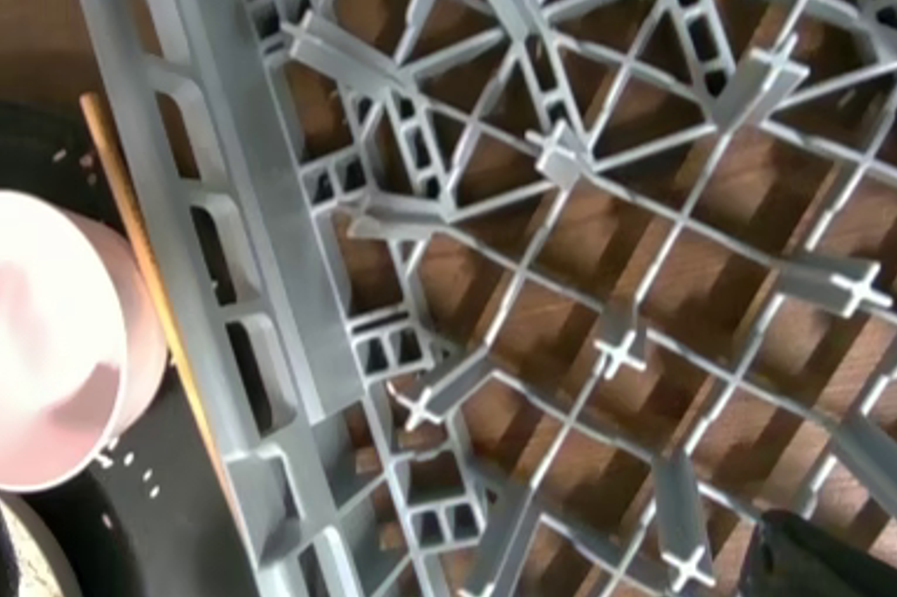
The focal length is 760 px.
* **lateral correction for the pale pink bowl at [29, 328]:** left
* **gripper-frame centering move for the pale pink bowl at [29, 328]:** left by 15.8 cm, then down by 10.0 cm
